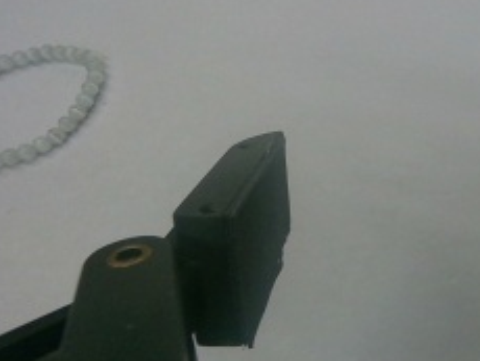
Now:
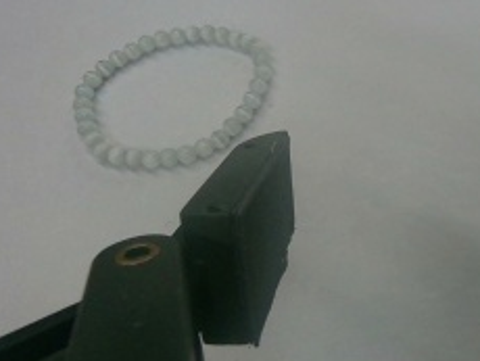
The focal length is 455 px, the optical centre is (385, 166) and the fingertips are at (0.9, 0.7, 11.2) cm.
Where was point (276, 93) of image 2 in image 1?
[110, 93]
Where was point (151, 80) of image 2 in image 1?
out of view
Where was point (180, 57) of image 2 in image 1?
[25, 75]
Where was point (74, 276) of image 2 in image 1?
out of view
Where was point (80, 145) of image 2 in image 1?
out of view
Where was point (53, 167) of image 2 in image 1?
out of view
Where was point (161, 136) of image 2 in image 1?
[4, 140]
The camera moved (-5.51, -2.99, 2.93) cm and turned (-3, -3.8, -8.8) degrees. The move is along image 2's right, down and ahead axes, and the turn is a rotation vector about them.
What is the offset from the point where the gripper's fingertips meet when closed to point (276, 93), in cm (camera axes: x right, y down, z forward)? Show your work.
In image 1: (110, 93)
Lens distortion: small
With the camera's turn undone = (110, 93) rotated by (3, 3.8, 8.8) degrees = (162, 33)
Shift in x = 162 - 276 = -114 px
Pixels from centre = 162 - 385 = -223 px
Depth = (focal length × move right - pixels from centre × move ahead) / shift = (455 × (-5.51) - (-223) × 2.93) / (-114) = (-2507.05 - (-653.39)) / (-114) = -1853.66 / (-114) = 16.3 cm
Right of the camera = (x - centre x) × depth / focal length = (276 - 385) × 16.3 / 455 = -3.9 cm
Down from the camera = (y - centre y) × depth / focal length = (93 - 166) × 16.3 / 455 = -2.6 cm
Offset = (right, down, depth) - fingertips = (-3.9, -2.6, 16.3) - (0.9, 0.7, 11.2) = (-4.8, -3.3, 5.1) cm
Would the fingertips close on that exact spot? no
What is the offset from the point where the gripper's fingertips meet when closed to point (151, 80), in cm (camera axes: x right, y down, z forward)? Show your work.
In image 1: out of view, so can't triangulate
Depth ≈ 16.2 cm
Right of the camera = (x - centre x) × depth / focal length = (151 - 385) × 16.2 / 455 = -8.3 cm
Down from the camera = (y - centre y) × depth / focal length = (80 - 166) × 16.2 / 455 = -3.1 cm
Offset = (right, down, depth) - fingertips = (-8.3, -3.1, 16.2) - (0.9, 0.7, 11.2) = (-9.2, -3.8, 5.0) cm
Would the fingertips close on that exact spot? no
